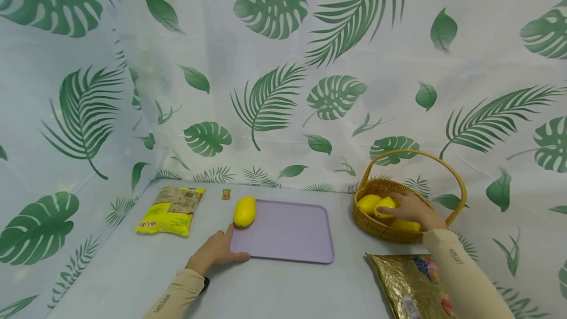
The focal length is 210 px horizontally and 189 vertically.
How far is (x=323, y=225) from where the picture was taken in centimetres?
68.0

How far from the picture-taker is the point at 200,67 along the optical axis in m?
0.535

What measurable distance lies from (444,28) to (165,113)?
0.689 metres

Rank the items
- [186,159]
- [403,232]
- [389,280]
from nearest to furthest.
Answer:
1. [389,280]
2. [403,232]
3. [186,159]

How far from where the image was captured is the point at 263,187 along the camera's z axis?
82.3 centimetres

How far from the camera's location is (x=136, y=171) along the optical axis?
0.669 metres

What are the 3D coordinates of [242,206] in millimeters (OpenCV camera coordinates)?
(-100, 161, 662)

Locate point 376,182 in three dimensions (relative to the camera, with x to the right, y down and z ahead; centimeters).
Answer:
(38.0, 9.6, 80.1)

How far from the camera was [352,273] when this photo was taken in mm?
567

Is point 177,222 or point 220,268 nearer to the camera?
point 220,268

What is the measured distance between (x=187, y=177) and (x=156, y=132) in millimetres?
218

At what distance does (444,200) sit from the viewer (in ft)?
2.259

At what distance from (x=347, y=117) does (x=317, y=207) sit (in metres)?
0.353

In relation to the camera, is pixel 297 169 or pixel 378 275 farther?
pixel 297 169

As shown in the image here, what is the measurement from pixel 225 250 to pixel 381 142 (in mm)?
559

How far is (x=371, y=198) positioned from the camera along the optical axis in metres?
0.722

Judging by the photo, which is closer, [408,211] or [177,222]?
[408,211]

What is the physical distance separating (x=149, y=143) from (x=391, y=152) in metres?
0.706

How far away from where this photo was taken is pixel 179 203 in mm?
663

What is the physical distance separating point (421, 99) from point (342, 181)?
378 mm

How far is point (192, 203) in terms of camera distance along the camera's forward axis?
2.233 feet

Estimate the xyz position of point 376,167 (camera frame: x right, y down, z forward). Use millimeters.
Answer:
(359, 31, 759)

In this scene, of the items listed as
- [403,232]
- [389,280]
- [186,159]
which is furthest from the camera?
[186,159]
